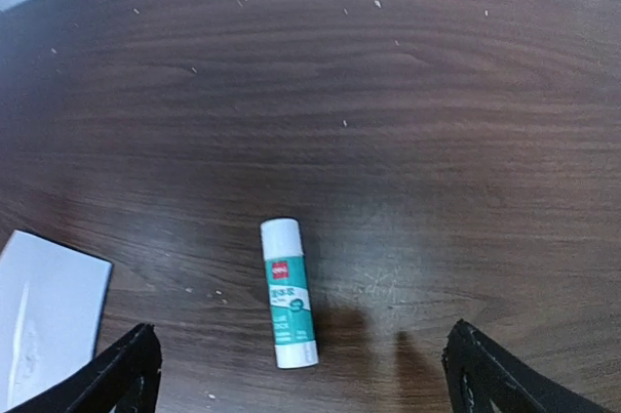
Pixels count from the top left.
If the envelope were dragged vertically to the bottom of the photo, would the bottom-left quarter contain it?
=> yes
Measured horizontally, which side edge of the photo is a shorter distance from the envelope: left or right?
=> left
